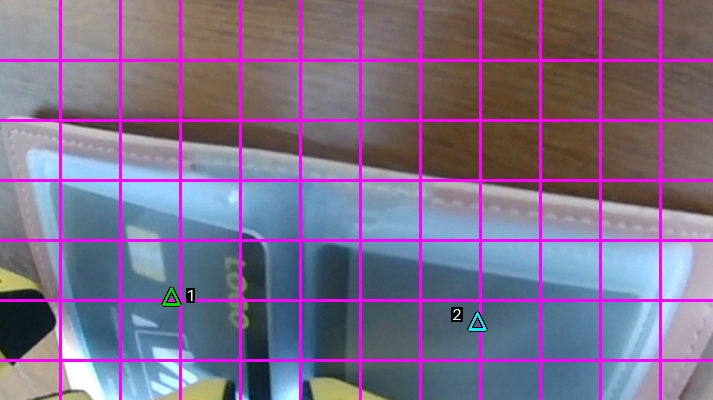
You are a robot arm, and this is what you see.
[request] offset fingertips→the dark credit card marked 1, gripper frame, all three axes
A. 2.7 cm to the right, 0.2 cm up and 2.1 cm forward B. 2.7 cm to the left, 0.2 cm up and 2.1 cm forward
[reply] B. 2.7 cm to the left, 0.2 cm up and 2.1 cm forward
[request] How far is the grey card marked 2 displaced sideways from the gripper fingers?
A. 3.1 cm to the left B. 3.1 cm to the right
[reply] B. 3.1 cm to the right
